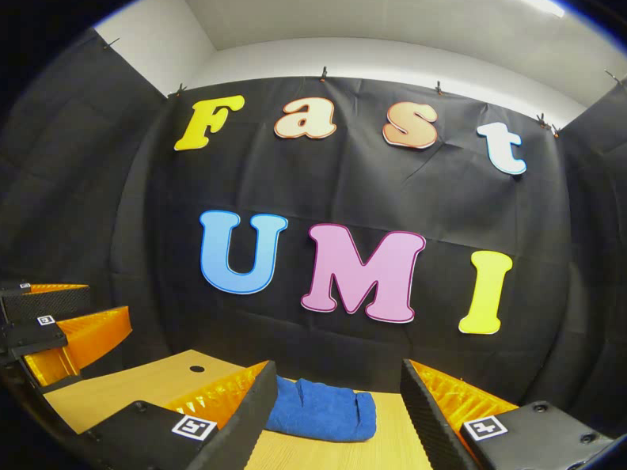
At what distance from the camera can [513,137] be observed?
76.5 centimetres

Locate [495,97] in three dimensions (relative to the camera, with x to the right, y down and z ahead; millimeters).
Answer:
(906, -857, 871)

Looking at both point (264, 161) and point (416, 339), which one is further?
point (264, 161)

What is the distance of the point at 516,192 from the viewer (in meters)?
0.702

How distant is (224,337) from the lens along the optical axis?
778 millimetres

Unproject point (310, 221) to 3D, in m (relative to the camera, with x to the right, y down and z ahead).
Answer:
(-0.009, -0.046, 0.776)

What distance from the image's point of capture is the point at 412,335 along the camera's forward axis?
0.663 meters

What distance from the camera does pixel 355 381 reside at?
26.71 inches

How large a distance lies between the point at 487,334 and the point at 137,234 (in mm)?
1253

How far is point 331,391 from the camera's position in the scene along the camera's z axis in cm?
65.4

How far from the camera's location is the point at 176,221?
81.8 centimetres

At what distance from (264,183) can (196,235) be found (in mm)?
299

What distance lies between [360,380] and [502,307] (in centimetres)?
54.7

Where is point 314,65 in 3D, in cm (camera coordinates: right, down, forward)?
(-2.4, -99.0, 101.5)

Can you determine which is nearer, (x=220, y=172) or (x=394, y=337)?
(x=394, y=337)

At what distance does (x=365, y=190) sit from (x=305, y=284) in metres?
0.377

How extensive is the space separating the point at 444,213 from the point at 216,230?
74.0cm

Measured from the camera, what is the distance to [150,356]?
0.742m

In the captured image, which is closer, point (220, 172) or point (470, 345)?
point (470, 345)

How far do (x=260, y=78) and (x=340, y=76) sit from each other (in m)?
0.382

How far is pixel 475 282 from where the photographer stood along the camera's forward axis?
2.159 feet
